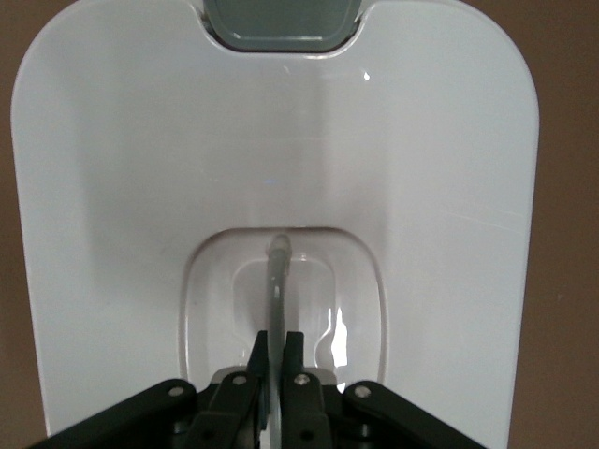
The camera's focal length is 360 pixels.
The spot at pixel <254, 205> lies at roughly 6.6 in from the camera.
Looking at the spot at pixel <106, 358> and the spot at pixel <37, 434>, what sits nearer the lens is the spot at pixel <106, 358>.
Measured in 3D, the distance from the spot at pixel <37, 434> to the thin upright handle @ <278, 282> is 14.9 in.
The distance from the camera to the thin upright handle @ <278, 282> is 6.2 in.
